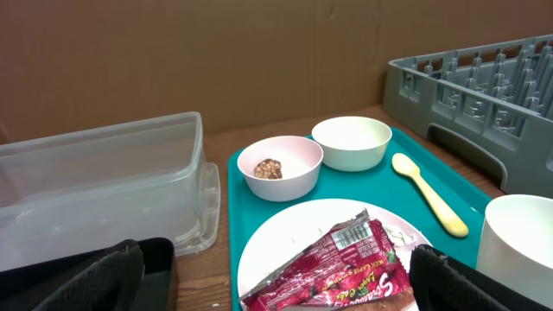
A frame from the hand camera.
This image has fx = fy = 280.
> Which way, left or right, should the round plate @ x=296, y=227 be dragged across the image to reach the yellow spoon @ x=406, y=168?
Right.
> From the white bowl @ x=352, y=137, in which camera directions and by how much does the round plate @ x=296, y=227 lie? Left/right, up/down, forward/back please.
Left: 0.105 meters, down: 0.109 meters, back: 0.167 meters.
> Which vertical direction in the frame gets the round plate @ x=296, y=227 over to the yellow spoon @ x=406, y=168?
Up.
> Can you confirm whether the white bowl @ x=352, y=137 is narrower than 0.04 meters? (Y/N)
N.
